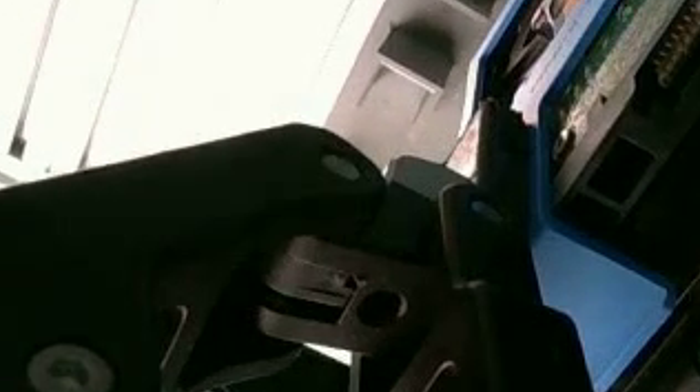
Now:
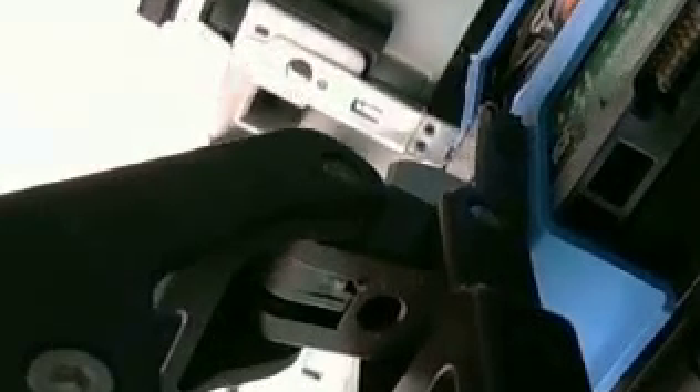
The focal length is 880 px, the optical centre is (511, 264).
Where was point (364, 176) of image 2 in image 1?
on the gripper
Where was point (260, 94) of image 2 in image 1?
out of view
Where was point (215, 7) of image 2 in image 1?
out of view
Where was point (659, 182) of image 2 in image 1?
moved
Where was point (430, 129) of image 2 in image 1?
out of view
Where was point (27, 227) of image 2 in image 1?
on the gripper
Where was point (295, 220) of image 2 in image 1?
on the gripper
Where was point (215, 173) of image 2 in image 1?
on the gripper
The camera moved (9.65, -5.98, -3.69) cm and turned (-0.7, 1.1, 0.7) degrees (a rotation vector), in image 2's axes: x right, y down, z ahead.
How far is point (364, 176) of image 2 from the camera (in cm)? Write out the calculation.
Match in image 1: it moves with the camera, so can't triangulate
Depth by eye ≈ 11.0 cm
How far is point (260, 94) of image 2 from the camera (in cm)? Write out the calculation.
Match in image 1: out of view, so can't triangulate
Depth by eye ≈ 44.6 cm
